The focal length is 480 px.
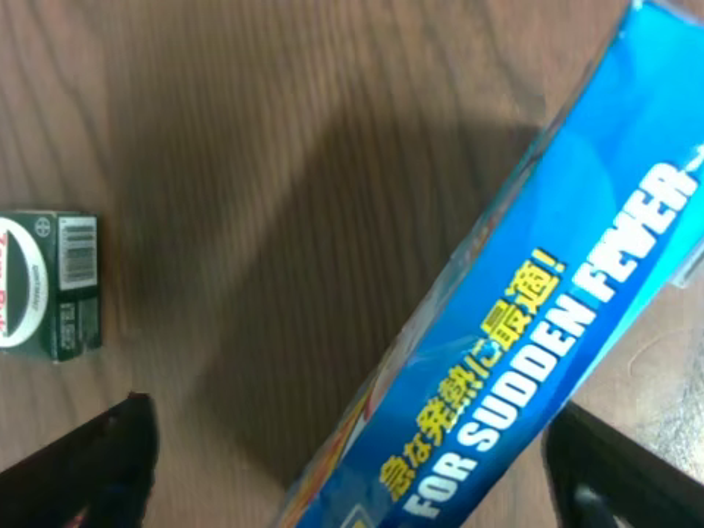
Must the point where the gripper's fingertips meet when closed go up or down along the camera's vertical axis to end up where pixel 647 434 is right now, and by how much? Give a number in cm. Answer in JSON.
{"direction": "down", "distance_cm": 2.1}

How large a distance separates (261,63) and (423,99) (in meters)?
0.065

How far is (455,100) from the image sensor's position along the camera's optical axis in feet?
0.536

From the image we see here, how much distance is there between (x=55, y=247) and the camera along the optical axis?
19.2 centimetres

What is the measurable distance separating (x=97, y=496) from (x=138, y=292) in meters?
0.152

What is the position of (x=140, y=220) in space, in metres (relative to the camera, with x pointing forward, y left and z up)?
(0.206, 0.092, 0.019)

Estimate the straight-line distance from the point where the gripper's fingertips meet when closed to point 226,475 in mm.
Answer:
133

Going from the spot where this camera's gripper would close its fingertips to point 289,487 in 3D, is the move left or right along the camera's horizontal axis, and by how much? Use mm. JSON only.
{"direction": "left", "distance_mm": 24}

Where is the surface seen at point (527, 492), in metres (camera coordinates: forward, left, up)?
(0.166, -0.062, -0.080)

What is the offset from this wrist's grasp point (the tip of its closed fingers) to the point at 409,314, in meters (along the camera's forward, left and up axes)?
(0.079, -0.022, 0.016)

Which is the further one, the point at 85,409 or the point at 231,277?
the point at 85,409

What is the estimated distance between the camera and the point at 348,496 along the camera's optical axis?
7.9 cm

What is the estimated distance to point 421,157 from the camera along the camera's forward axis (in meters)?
0.168

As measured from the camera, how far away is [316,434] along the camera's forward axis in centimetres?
18.8

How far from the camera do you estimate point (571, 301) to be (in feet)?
0.214

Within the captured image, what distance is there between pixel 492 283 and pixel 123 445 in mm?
63

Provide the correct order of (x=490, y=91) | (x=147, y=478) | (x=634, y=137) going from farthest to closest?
(x=490, y=91)
(x=147, y=478)
(x=634, y=137)

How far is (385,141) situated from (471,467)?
125mm

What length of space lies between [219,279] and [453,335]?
0.472ft

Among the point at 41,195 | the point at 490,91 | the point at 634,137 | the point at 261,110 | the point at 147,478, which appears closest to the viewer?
the point at 634,137

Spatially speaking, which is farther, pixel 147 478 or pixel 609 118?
pixel 147 478

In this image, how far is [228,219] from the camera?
0.193m

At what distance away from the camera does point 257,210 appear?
18.9 centimetres

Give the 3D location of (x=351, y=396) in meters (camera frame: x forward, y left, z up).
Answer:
(0.183, 0.000, -0.051)

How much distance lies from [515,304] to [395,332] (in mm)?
110

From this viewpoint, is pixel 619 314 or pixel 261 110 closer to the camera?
pixel 619 314

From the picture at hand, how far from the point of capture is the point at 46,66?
0.216 metres
